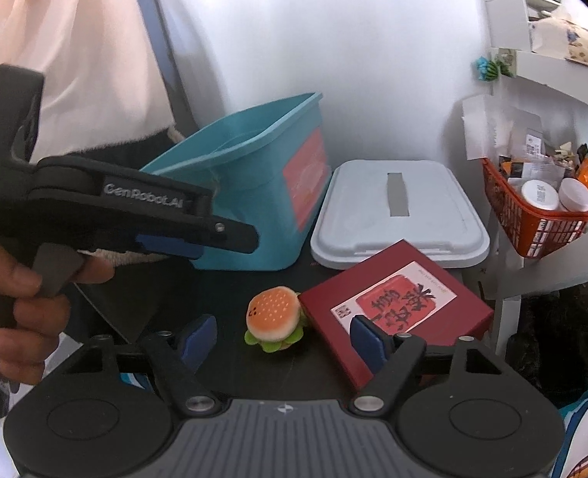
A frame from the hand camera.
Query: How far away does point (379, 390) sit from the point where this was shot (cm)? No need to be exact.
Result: 6 cm.
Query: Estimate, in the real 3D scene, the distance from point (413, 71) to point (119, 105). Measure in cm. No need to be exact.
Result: 48 cm.
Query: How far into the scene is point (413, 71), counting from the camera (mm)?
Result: 416 mm.
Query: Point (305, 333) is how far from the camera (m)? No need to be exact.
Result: 0.24 m.
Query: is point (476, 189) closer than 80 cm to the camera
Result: Yes.
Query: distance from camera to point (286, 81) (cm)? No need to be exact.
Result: 49 cm.
